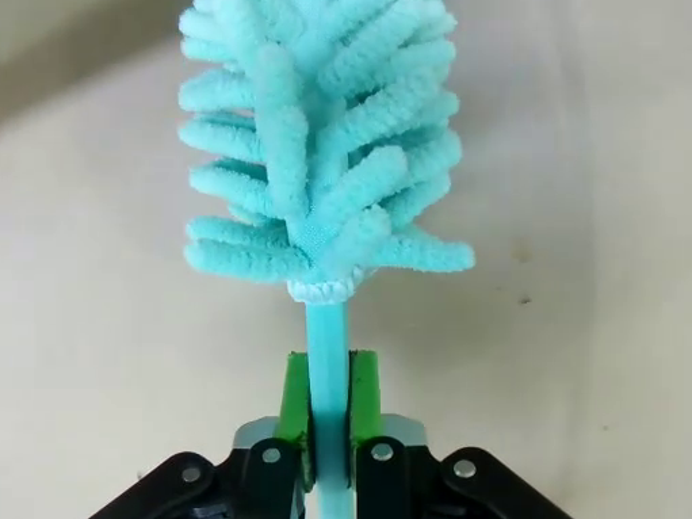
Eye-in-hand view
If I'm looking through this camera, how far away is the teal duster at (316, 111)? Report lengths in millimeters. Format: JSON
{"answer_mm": 101}
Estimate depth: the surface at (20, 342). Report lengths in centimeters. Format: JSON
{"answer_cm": 24.7}
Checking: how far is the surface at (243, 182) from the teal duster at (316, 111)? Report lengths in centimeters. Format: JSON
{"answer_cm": 2.3}
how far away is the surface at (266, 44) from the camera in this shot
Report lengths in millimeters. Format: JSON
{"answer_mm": 92}
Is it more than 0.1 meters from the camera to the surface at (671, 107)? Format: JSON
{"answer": true}
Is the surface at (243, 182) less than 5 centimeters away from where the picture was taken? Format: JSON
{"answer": false}
